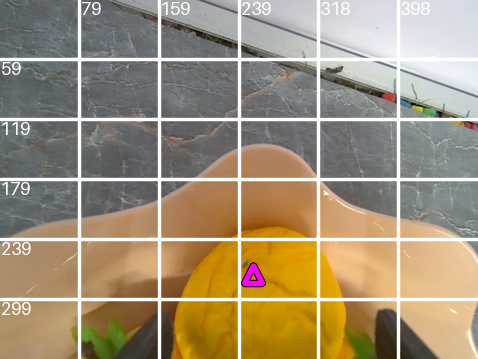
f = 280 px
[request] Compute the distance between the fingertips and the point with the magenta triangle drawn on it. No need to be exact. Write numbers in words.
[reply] two centimetres
